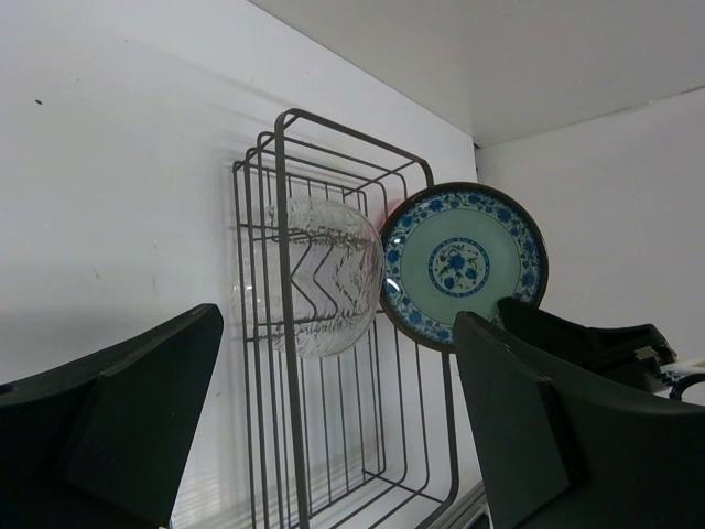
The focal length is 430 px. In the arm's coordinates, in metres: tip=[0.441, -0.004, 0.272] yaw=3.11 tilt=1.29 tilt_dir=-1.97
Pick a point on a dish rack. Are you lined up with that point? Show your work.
Dish rack: pixel (350, 430)
Spot straight below the gripper: (68, 342)
Gap right in the picture ≈ 0.323 m
Gap up in the picture ≈ -0.090 m
Picture right, in the arm's axes = (cos(yaw), sin(yaw)) = (cos(3.11), sin(3.11)) = (-1.000, 0.032)
Picture up, in the arm's axes = (-sin(yaw), cos(yaw)) = (-0.032, -1.000)
Move = gap right · picture right + gap up · picture up = 0.323 · (-1.000, 0.032) + (-0.090) · (-0.032, -1.000) = (-0.320, 0.100) m
Target = tip + move = (0.441, -0.004) + (-0.320, 0.100) = (0.121, 0.096) m
Distance to move = √((-0.320)² + 0.100²) = 0.335 m
Lined up (within 0.02 m)? 0.335 ≥ 0.02, so no
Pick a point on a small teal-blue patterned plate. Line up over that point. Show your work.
Small teal-blue patterned plate: pixel (464, 248)
Spot straight below the gripper: (68, 342)
Gap right in the picture ≈ 0.242 m
Gap up in the picture ≈ 0.090 m
Picture right, in the arm's axes = (cos(yaw), sin(yaw)) = (cos(3.11), sin(3.11)) = (-1.000, 0.032)
Picture up, in the arm's axes = (-sin(yaw), cos(yaw)) = (-0.032, -1.000)
Move = gap right · picture right + gap up · picture up = 0.242 · (-1.000, 0.032) + 0.090 · (-0.032, -1.000) = (-0.245, -0.082) m
Target = tip + move = (0.441, -0.004) + (-0.245, -0.082) = (0.196, -0.086) m
Distance to move = √((-0.245)² + (-0.082)²) = 0.258 m
Lined up already (within 0.02 m)? 0.258 ≥ 0.02, so no
